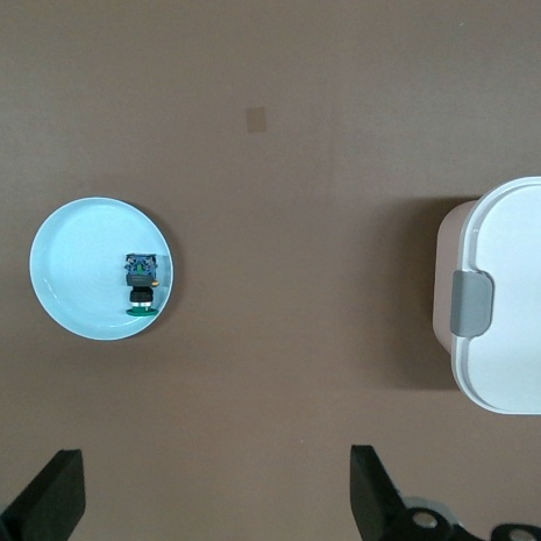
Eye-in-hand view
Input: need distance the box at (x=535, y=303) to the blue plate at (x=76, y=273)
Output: ~53.1 centimetres.
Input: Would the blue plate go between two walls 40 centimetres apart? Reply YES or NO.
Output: YES.
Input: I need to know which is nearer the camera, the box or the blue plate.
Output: The box.
